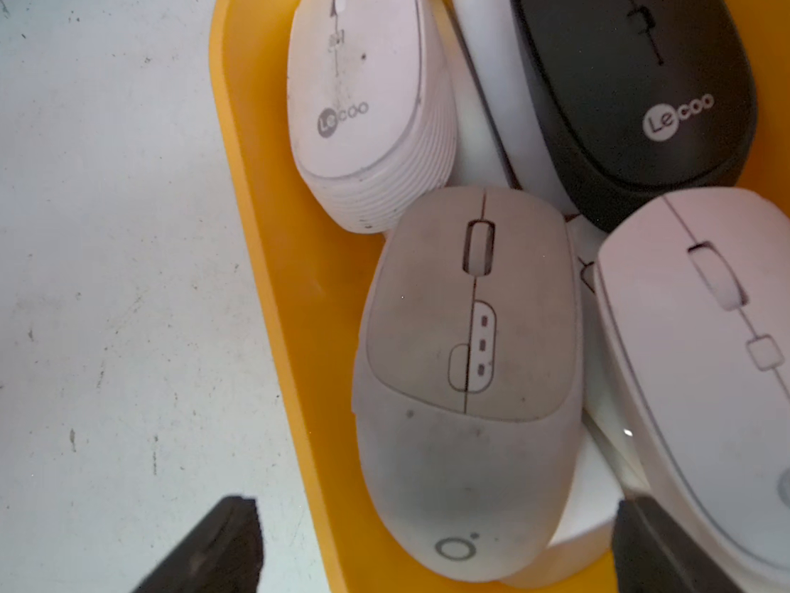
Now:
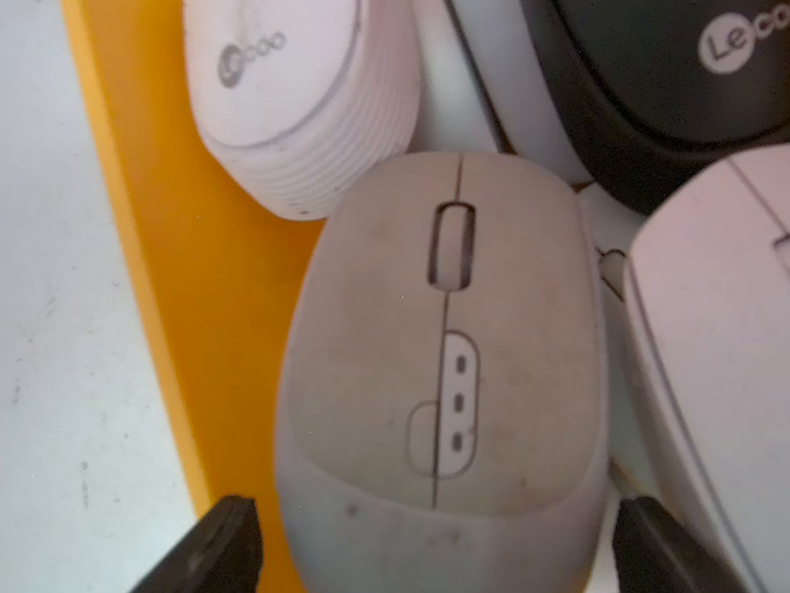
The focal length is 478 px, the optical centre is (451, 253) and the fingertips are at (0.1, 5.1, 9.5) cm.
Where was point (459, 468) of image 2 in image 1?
[481, 387]
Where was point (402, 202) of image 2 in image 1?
[444, 218]
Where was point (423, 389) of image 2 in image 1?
[459, 335]
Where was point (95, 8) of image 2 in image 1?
[234, 80]
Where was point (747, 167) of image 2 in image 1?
[675, 201]
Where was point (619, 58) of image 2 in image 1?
[592, 130]
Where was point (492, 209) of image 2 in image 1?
[506, 225]
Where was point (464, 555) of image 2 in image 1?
[483, 446]
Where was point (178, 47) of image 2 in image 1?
[283, 107]
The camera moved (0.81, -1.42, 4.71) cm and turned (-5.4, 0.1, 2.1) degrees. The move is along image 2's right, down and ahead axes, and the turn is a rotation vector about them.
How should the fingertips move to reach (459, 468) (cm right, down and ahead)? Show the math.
Same point in image 1: (481, 387)
Lens distortion: small
With the camera's turn undone = (481, 387) rotated by (5.4, -0.1, -2.1) degrees = (484, 338)
Parallax in y = 338 − 468 = -130 px
Pixels from centre = 338 − 253 = 85 px
Depth = (focal length × move down − pixels from centre × move ahead) / parallax = (478 × (-1.42) − 85 × 4.71) / (-130) = (-678.76 − 400.35) / (-130) = -1079.11 / (-130) = 8.3 cm
Right of the camera ≈ 0.1 cm
Down from the camera ≈ 3.5 cm
Offset = (right, down, depth) − fingertips = (0.1, 3.5, 8.3) − (0.1, 5.1, 9.5) = (0.0, -1.6, -1.2) cm
Is that point where the fingertips would close? no
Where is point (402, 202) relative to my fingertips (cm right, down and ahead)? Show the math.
Same point in image 1: (444, 218)
Lens distortion: small
With the camera's turn undone = (444, 218) rotated by (5.4, -0.1, -2.1) degrees = (441, 173)
Parallax in x = 441 − 402 = 39 px
Pixels from centre = 441 − 451 = -10 px
Depth = (focal length × move right − pixels from centre × move ahead) / parallax = (478 × 0.81 − (-10) × 4.71) / 39 = (387.18 − (-47.1)) / 39 = 434.28 / 39 = 11.1 cm
Right of the camera = (x − centre x) × depth / focal length = (402 − 451) × 11.1 / 478 = -1.1 cm
Down from the camera = (y − centre y) × depth / focal length = (202 − 253) × 11.1 / 478 = -1.2 cm
Offset = (right, down, depth) − fingertips = (-1.1, -1.2, 11.1) − (0.1, 5.1, 9.5) = (-1.2, -6.3, 1.6) cm
Is that point where the fingertips would close? no
